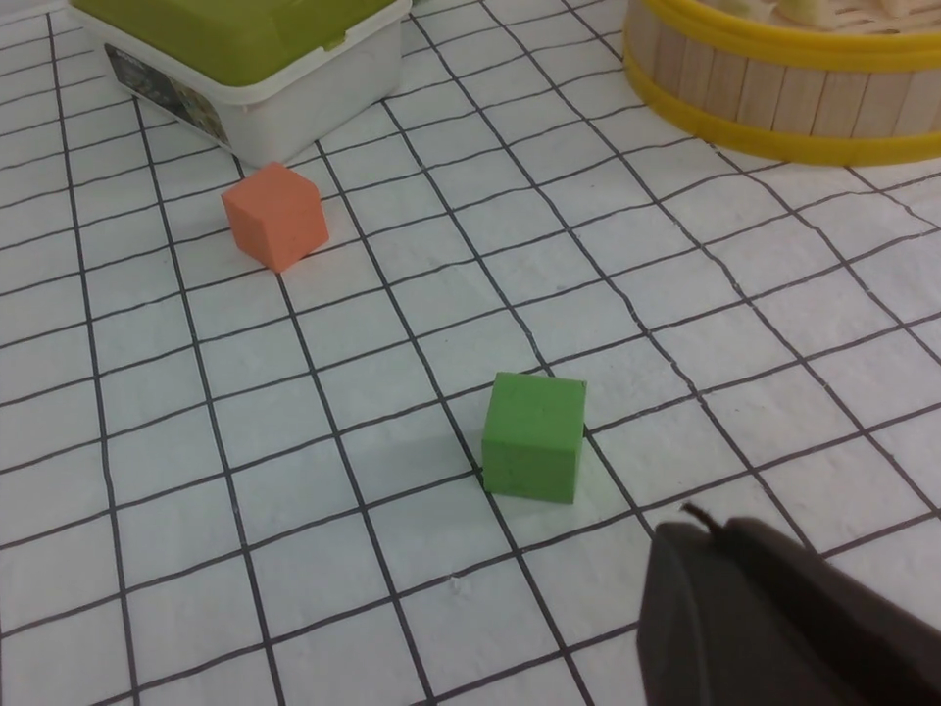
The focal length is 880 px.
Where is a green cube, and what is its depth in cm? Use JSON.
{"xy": [533, 435], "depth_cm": 32.1}
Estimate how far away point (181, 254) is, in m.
0.472
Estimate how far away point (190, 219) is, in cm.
49.3
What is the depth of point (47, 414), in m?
0.406
